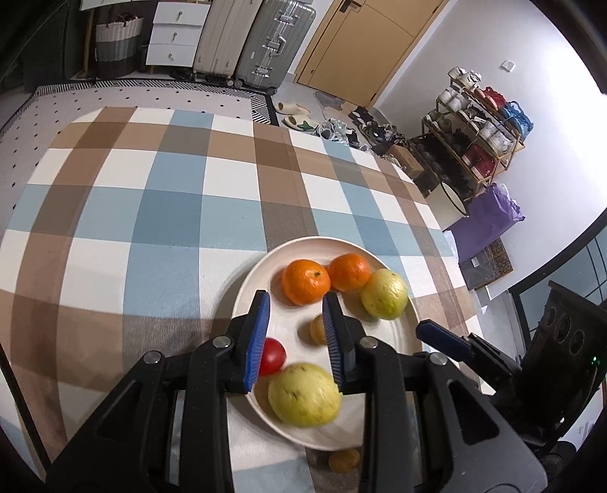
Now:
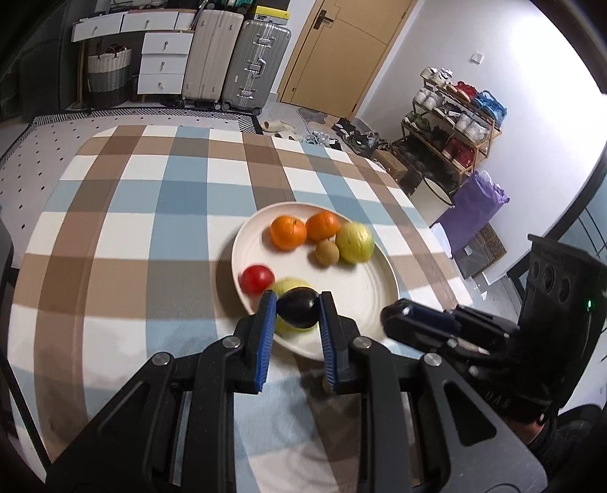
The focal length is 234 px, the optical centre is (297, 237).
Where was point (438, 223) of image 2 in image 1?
[449, 230]
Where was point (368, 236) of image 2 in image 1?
[402, 292]
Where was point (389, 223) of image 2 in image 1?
[416, 253]
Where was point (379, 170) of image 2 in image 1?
[406, 179]
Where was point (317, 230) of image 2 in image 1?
[343, 280]
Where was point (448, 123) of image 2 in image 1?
[472, 128]
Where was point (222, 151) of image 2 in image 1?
[226, 147]
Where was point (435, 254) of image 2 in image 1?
[457, 289]
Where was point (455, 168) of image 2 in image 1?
[473, 176]
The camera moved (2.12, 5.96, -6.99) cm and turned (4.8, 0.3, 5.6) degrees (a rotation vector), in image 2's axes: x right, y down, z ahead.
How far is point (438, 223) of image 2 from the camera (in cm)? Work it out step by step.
In image 1: (449, 230)
Lens distortion: too large to triangulate
Depth ≈ 127.2 cm
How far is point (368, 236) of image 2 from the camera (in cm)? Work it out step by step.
In image 1: (402, 292)
Lens distortion: too large to triangulate
Depth ≈ 26.8 cm
